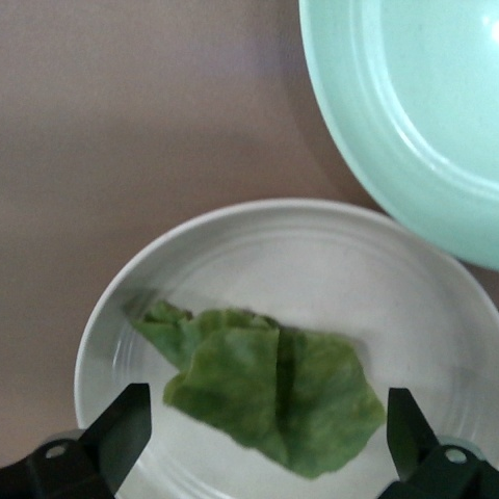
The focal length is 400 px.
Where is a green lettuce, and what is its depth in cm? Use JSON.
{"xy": [286, 390], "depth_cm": 17.2}
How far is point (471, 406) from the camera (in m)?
0.187
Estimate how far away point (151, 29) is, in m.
0.153
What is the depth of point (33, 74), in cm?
16.1
